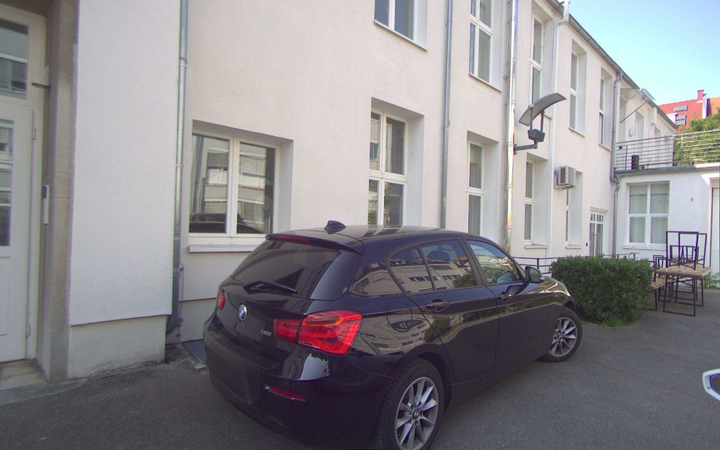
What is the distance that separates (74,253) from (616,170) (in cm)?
1688

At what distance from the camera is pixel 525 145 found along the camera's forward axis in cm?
900

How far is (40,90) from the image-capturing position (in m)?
3.41

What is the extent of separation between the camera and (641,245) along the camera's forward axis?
45.4 ft

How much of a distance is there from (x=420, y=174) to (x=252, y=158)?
3156 mm

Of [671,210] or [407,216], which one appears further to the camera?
[671,210]

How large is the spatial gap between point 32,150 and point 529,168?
36.2ft

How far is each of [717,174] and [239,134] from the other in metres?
15.6

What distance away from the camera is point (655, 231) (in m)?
14.2

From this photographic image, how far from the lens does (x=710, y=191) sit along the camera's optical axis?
42.6 ft

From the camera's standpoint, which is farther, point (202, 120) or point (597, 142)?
point (597, 142)

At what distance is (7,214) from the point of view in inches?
136

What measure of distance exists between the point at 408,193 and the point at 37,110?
5.44m

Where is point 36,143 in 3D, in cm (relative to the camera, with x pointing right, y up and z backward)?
(-312, 78, -353)

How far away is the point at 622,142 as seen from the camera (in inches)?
643

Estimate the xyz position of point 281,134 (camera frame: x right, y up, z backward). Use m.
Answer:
(-1.11, 1.22, -5.01)

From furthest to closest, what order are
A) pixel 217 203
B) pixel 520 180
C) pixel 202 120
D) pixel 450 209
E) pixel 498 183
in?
1. pixel 520 180
2. pixel 498 183
3. pixel 450 209
4. pixel 217 203
5. pixel 202 120

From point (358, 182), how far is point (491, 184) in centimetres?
431

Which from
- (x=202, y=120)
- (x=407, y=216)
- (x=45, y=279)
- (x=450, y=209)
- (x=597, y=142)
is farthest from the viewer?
(x=597, y=142)

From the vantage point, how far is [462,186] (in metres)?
8.62

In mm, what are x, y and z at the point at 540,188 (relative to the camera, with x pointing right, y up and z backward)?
(5172, 1111, -10768)

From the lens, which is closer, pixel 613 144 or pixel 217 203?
pixel 217 203

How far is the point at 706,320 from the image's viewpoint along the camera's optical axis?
6375 mm
